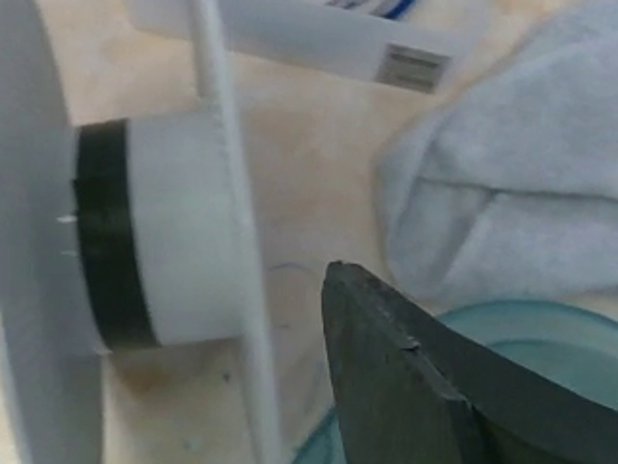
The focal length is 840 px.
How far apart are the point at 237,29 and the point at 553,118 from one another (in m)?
0.152

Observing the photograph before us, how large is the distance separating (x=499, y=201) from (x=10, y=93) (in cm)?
24.1

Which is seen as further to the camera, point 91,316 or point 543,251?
point 543,251

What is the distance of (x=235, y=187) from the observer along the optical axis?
213 mm

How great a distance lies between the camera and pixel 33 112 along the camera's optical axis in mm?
243

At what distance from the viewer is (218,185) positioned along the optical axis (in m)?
0.257

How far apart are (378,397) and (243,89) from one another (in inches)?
12.66

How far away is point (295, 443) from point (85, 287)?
153 mm

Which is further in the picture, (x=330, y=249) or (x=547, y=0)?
(x=547, y=0)

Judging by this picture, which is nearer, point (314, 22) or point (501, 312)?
point (501, 312)

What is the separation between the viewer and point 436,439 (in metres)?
0.093

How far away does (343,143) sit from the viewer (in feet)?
1.369

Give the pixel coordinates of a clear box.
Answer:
[330, 12]

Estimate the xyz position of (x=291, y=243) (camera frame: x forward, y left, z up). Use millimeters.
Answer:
(401, 10, -5)

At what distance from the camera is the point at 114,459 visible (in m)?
0.366

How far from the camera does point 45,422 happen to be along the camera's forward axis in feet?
0.727

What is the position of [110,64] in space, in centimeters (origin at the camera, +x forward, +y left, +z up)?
(41.8, 10.3, 8.7)

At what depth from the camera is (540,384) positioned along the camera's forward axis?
0.320 feet
